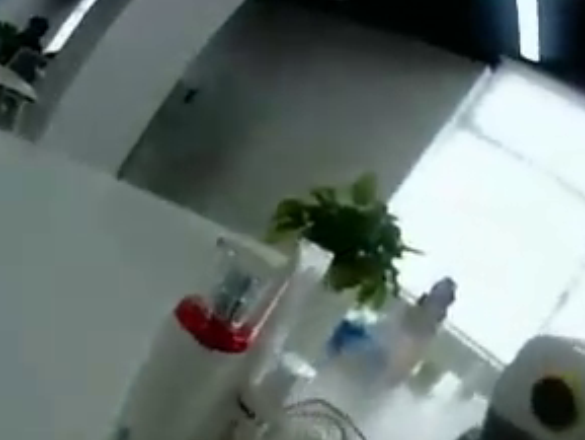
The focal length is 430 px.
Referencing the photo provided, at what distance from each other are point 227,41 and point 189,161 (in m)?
1.10

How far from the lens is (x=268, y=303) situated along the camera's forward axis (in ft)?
0.76

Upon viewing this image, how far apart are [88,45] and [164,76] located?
0.57 m

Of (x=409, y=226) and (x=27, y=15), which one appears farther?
(x=27, y=15)

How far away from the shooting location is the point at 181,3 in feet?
7.99

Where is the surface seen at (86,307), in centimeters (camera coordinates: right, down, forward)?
(-22.1, 8.2, 41.0)

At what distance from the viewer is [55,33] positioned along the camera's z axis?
393.6 centimetres

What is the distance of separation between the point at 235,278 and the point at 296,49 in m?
3.10

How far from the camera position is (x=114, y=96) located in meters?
2.48

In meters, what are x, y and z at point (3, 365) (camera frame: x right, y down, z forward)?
(-0.215, 0.092, 0.248)

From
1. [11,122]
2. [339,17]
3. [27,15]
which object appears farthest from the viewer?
[27,15]

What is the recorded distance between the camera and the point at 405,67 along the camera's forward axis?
8.636ft

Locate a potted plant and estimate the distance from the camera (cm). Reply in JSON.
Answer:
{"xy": [345, 226], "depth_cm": 107.5}

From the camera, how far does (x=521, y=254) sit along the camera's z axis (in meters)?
2.08

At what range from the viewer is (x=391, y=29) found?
276.2cm

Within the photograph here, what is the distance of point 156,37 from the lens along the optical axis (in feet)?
8.07

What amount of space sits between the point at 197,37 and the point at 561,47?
231.1 centimetres

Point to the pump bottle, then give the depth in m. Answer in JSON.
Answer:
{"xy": [183, 368], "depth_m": 0.211}

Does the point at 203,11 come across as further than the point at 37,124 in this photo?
Yes
